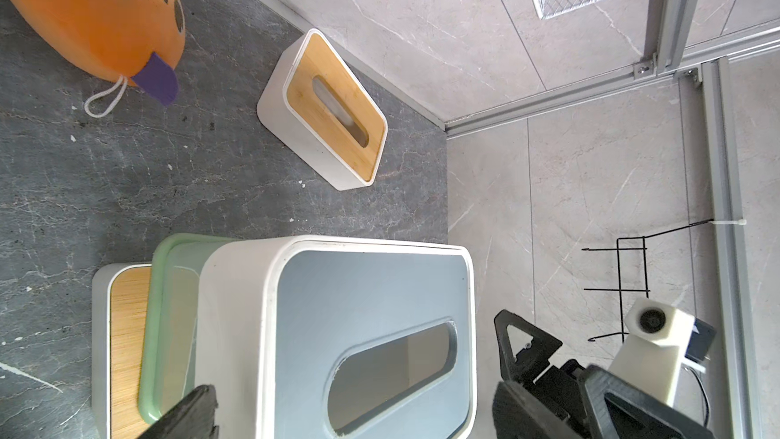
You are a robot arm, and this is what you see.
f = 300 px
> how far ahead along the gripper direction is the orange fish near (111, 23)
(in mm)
180
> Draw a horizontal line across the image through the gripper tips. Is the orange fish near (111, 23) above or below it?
above
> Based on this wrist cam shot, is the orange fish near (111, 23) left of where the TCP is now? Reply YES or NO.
YES
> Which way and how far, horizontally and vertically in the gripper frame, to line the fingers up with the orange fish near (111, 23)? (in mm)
left by 168, up by 117
